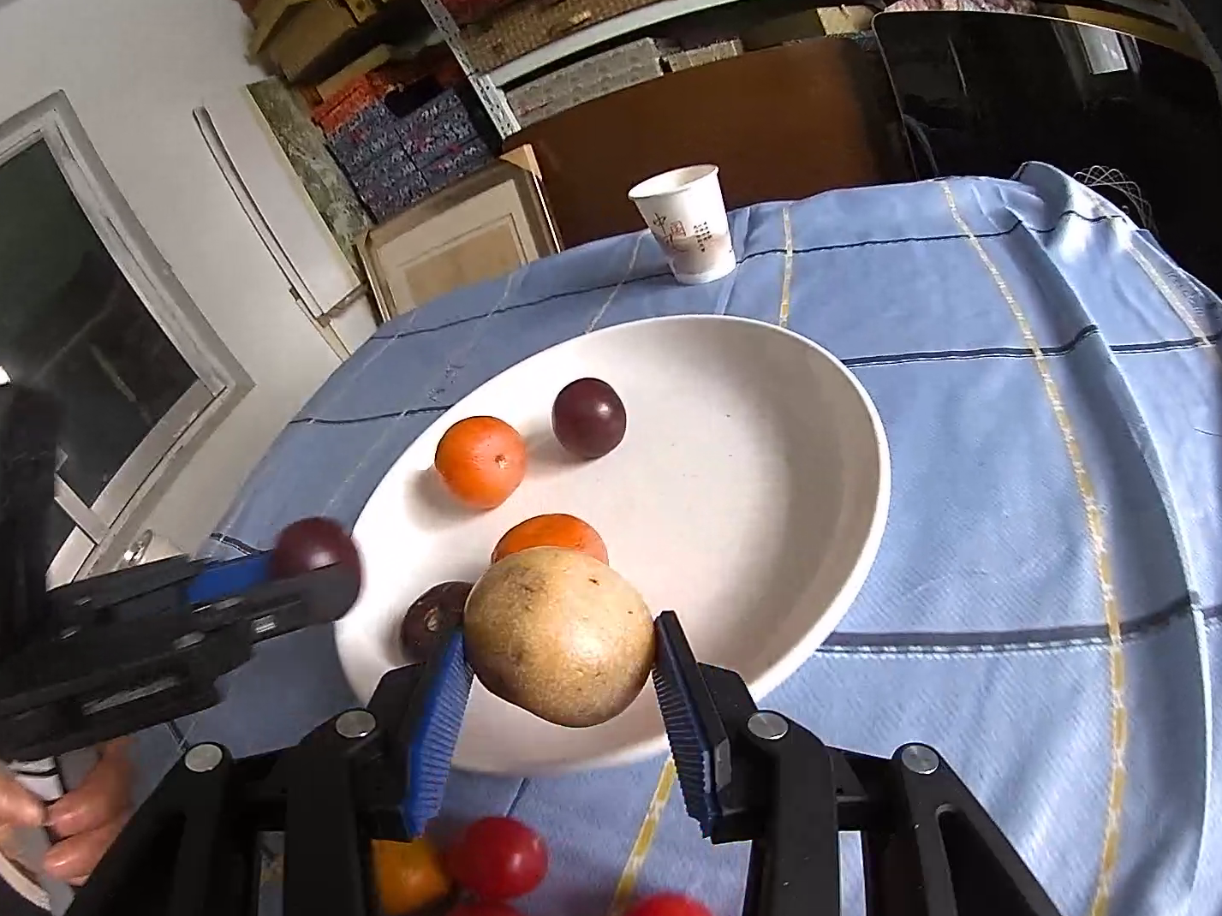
(1) Which of the paper cup located at (686, 223) or the tan round fruit located at (562, 637) could a straight wire from the camera reach only using the longer length?
Solution: the paper cup
(2) Scanning upward from the bottom edge of the image, which of the tan round fruit located at (562, 637) or the paper cup located at (686, 223) do you hit last?
Solution: the paper cup
